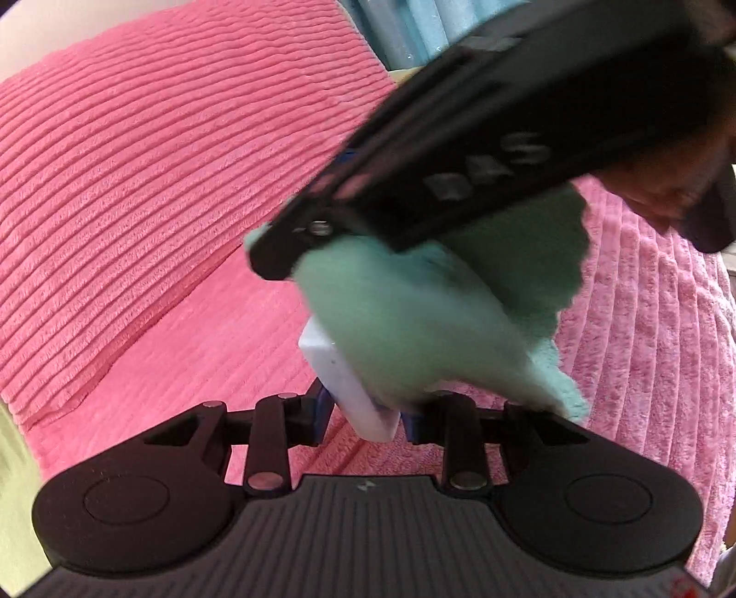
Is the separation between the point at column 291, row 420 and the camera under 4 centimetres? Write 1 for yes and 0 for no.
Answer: 0
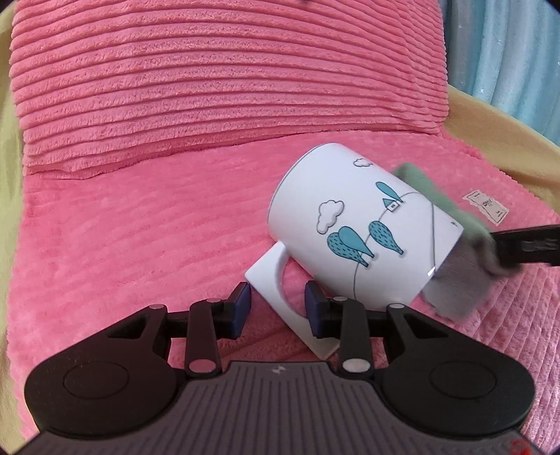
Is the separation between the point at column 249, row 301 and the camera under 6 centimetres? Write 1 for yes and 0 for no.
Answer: 0
